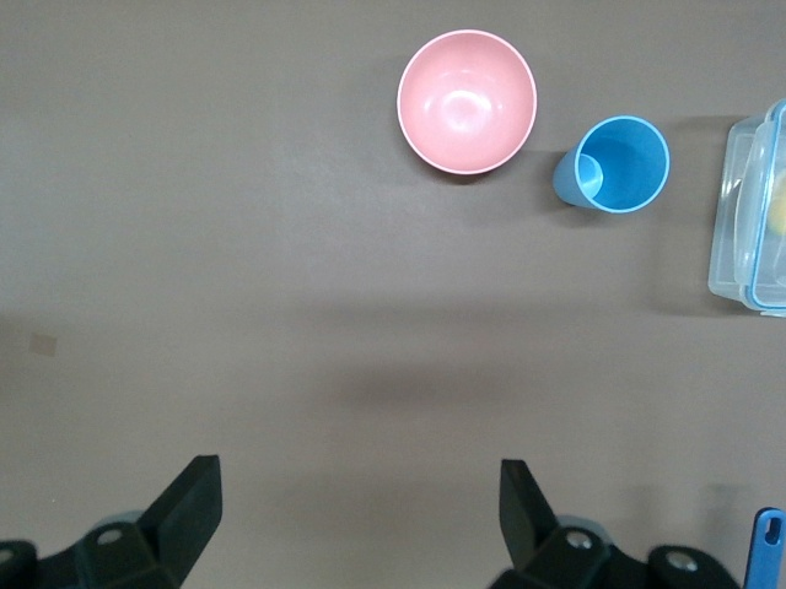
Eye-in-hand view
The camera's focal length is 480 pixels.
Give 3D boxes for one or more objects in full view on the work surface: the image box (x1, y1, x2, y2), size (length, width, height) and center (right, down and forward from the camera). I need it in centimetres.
blue plastic cup: [553, 115, 671, 214]; [8.5, 8.4, 10.6]; [20.3, -12.1, 46.9] cm
pink bowl: [397, 29, 537, 174]; [13.2, 13.0, 5.1]; [7.3, -19.2, 49.0] cm

